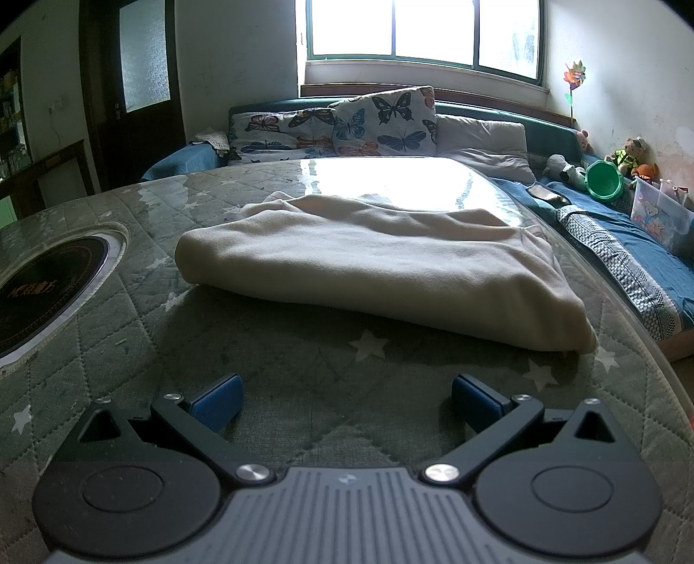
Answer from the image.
1. Tell me how far into the scene the point at 83,181 sits, measured from the camera. Answer in millimetres. No need to be exact.
1831 millimetres.
2. Say which is nearer to the lens: the point at 317,80 or the quilted table at 303,382.
The quilted table at 303,382.
3. In this picture, how far from the camera is the point at 149,354, in millimetres? No need to be exact.
178 millimetres.
4. Of the point at 245,305 and the point at 313,83, which lies nearer to the camera?
The point at 245,305.
